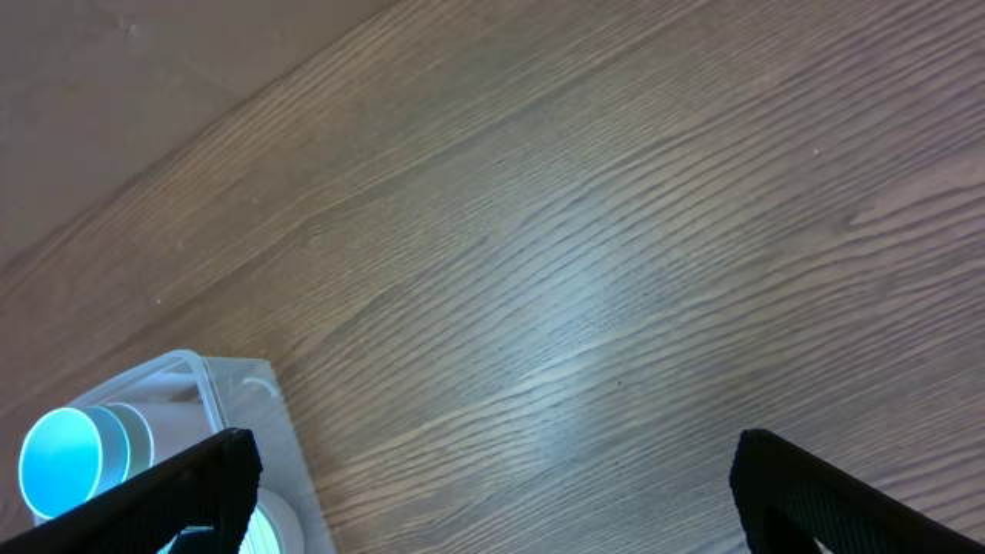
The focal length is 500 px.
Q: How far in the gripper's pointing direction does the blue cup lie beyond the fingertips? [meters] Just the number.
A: 0.198
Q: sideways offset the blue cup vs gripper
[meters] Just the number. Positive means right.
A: -0.306
